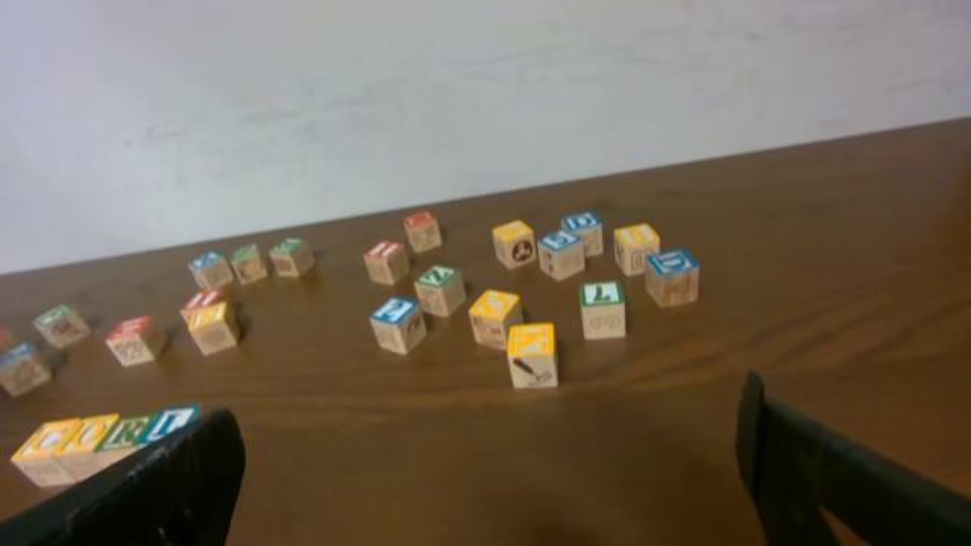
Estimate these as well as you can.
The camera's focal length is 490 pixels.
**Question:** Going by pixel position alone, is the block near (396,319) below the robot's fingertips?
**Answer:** no

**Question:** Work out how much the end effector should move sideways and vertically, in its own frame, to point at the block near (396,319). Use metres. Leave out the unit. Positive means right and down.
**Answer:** (-0.065, 0.117)

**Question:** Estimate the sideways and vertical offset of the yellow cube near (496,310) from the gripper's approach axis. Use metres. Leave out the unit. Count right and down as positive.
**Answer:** (0.010, 0.105)

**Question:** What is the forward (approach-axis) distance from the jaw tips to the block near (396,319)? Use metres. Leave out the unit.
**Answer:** 0.252

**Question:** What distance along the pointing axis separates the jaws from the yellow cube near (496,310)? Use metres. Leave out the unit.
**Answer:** 0.244

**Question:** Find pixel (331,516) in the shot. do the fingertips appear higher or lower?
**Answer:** higher

